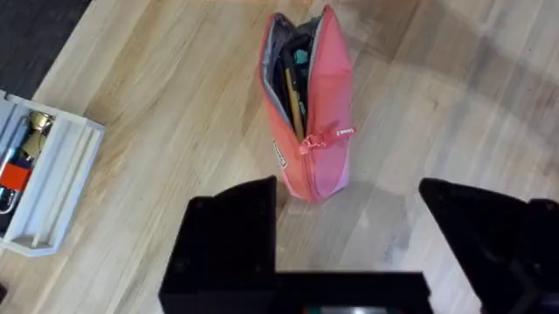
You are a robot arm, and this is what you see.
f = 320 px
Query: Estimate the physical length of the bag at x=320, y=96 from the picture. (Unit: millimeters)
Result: Roughly 219 mm.
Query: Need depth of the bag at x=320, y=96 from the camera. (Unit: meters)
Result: Roughly 0.349 m.
